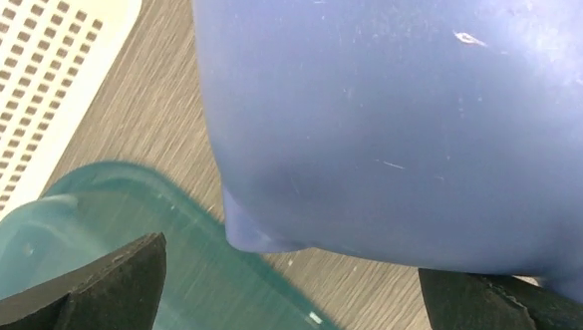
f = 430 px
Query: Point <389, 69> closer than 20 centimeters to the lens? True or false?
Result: true
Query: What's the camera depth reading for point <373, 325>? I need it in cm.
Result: 27.6 centimeters
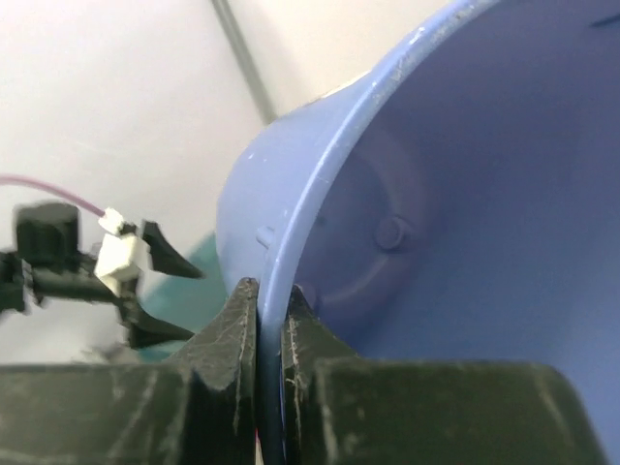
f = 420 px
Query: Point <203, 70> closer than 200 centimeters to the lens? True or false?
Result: true
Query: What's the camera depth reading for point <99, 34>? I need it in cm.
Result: 78.7 centimeters
